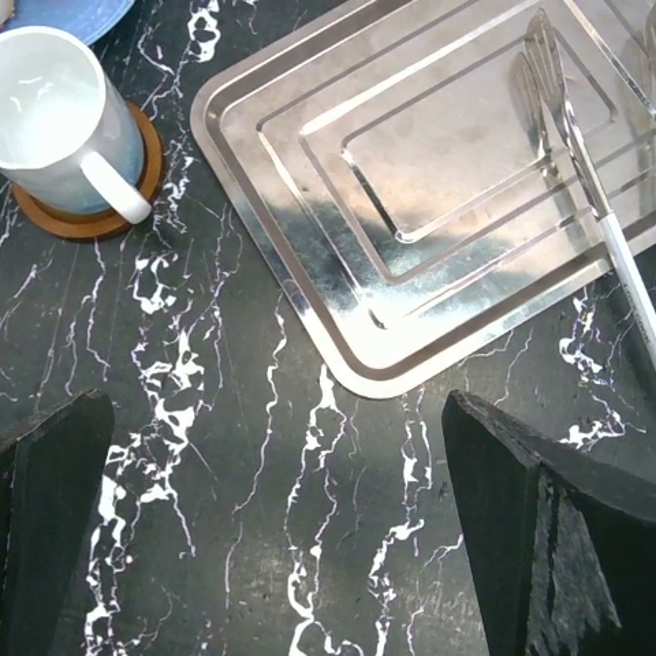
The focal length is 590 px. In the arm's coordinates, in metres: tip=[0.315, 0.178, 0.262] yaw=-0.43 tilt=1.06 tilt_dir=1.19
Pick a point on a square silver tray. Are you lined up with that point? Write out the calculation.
Square silver tray: at (421, 226)
Where the gripper would land if lowered vertically: (325, 428)
Offset right in the picture ~ 0.069 m
Offset up in the picture ~ 0.135 m
Picture right, in the arm's axes = (cos(yaw), sin(yaw)) = (cos(-0.43), sin(-0.43)) = (0.909, -0.417)
Picture up, in the arm's axes = (-sin(yaw), cos(yaw)) = (0.417, 0.909)
Move = offset right * picture right + offset up * picture up = 0.069 * (0.909, -0.417) + 0.135 * (0.417, 0.909) = (0.119, 0.094) m
New position = tip + move = (0.315, 0.178) + (0.119, 0.094) = (0.434, 0.272) m
Distance to move = sqrt(0.119**2 + 0.094**2) = 0.152 m
Lined up (within 0.02 m)? 0.152 >= 0.02, so no
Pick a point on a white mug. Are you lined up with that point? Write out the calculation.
White mug: at (48, 126)
Where the gripper would land if lowered vertically: (325, 428)
Offset right in the picture ~ -0.149 m
Offset up in the picture ~ 0.169 m
Picture right, in the arm's axes = (cos(yaw), sin(yaw)) = (cos(-0.43), sin(-0.43)) = (0.909, -0.417)
Picture up, in the arm's axes = (-sin(yaw), cos(yaw)) = (0.417, 0.909)
Move = offset right * picture right + offset up * picture up = -0.149 * (0.909, -0.417) + 0.169 * (0.417, 0.909) = (-0.065, 0.216) m
New position = tip + move = (0.315, 0.178) + (-0.065, 0.216) = (0.250, 0.394) m
Distance to move = sqrt((-0.065)**2 + 0.216**2) = 0.226 m
Lined up (within 0.02 m)? 0.226 >= 0.02, so no
